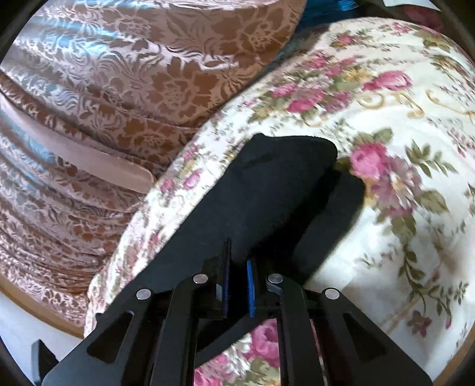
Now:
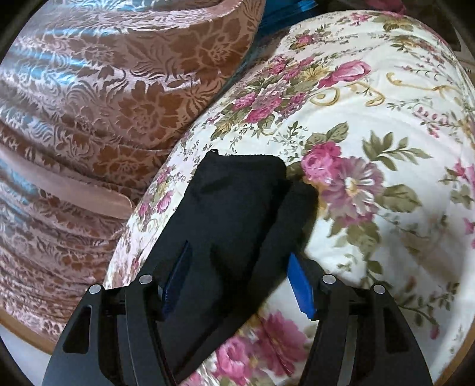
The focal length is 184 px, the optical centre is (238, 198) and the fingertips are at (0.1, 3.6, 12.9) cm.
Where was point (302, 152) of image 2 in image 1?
[350, 148]
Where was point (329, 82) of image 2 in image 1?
[374, 88]
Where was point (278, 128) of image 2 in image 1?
[324, 122]
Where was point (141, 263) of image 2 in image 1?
[163, 239]
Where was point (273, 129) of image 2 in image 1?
[317, 122]
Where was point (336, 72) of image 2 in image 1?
[380, 78]
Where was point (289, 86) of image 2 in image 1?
[332, 83]
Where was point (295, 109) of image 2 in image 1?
[341, 106]
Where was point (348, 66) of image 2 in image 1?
[391, 75]
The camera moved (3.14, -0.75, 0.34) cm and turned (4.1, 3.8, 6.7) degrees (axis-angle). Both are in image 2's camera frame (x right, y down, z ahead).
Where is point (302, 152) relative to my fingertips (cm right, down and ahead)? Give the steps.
Match in image 1: (350, 148)
Lens distortion: too large to triangulate
Depth ≈ 14.0 cm
Right of the camera ≈ 5.3 cm
Down from the camera ≈ -3.7 cm
Offset = (right, down, depth) - fingertips = (5.3, -3.7, 14.0) - (0.1, 3.6, 12.9) = (5.2, -7.3, 1.1) cm
Between the fingers? no
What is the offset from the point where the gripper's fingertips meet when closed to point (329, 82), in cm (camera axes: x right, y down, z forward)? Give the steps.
Match in image 1: (374, 88)
Lens distortion: too large to triangulate
Depth ≈ 15.6 cm
Right of the camera ≈ 10.3 cm
Down from the camera ≈ -12.9 cm
Offset = (right, down, depth) - fingertips = (10.3, -12.9, 15.6) - (0.1, 3.6, 12.9) = (10.2, -16.5, 2.7) cm
Between the fingers? no
